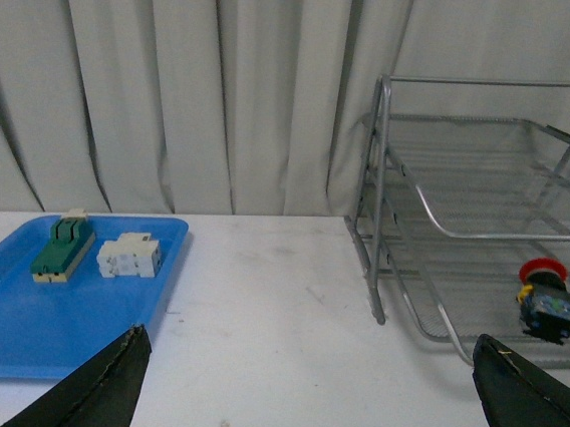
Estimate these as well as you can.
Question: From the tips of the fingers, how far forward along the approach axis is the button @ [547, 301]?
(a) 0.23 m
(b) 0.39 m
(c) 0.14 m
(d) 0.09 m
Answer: a

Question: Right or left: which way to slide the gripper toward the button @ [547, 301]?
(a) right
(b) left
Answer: a

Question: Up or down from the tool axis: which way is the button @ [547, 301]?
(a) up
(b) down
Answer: b

